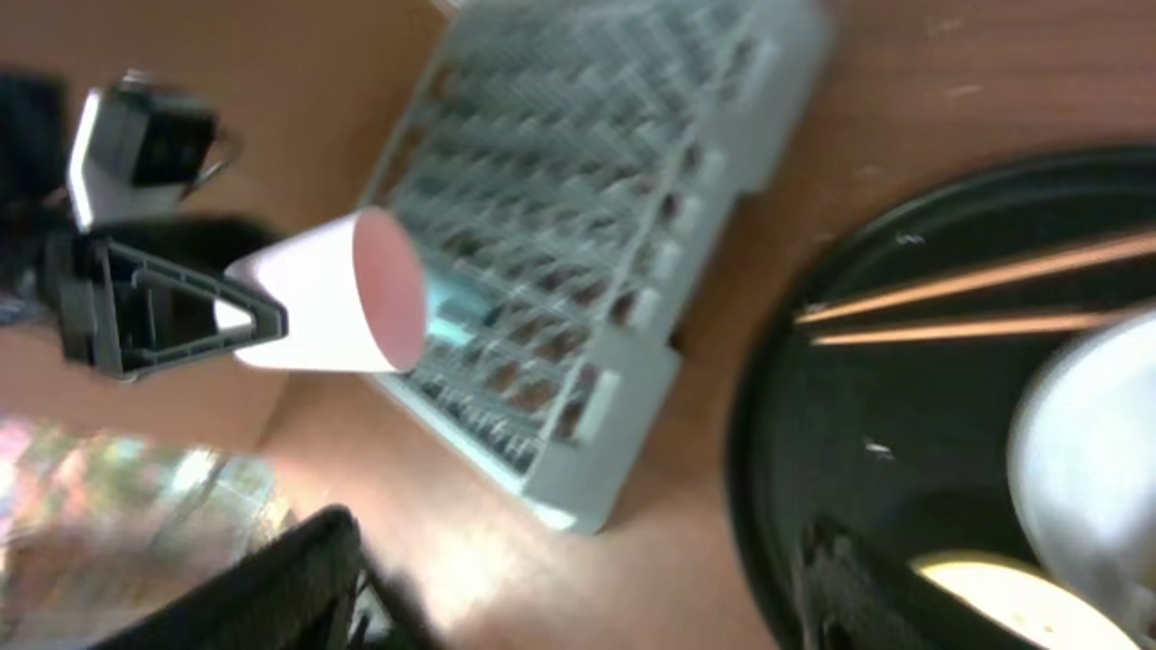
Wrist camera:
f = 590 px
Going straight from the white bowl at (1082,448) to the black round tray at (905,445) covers 8 cm.
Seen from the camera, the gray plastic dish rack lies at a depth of 56 cm.
